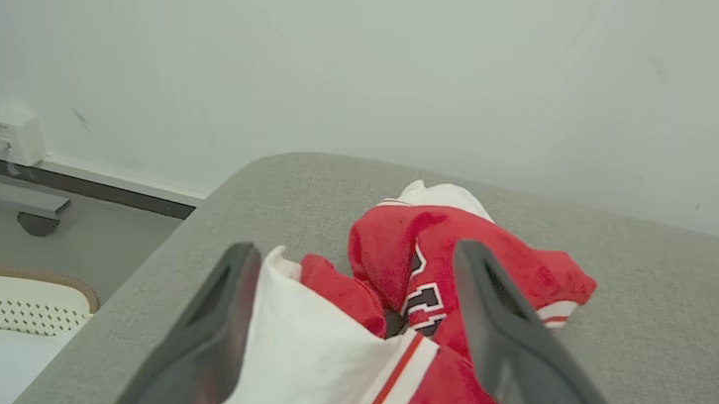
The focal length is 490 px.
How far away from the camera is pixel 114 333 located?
298 mm

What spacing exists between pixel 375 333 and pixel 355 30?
53.6 centimetres

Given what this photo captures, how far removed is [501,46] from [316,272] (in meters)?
0.507

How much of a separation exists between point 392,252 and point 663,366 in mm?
180

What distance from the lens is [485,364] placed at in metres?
0.083

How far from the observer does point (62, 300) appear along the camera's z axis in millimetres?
595

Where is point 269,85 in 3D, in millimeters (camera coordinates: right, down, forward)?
(-135, -176, 734)

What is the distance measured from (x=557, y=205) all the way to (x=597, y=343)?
180mm

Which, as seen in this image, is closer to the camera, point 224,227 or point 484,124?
point 224,227

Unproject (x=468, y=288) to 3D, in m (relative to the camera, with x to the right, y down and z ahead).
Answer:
(0.021, 0.017, 0.094)

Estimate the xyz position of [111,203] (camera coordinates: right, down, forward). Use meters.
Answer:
(-0.492, 0.003, 0.943)

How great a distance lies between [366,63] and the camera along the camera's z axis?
0.681m

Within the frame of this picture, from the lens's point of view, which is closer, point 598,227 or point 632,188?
point 598,227

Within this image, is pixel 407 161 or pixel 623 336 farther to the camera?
pixel 407 161

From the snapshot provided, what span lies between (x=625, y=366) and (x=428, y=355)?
0.155 meters

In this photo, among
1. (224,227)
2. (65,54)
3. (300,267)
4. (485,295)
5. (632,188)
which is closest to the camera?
(485,295)

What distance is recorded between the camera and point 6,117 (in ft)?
2.840

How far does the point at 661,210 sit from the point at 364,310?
63.1cm

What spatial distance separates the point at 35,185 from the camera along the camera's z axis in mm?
931

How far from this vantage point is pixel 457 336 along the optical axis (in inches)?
8.54

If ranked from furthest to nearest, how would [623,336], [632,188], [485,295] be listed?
[632,188], [623,336], [485,295]

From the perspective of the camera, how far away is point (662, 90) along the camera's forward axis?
0.613 m

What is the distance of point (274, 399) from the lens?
19.1cm
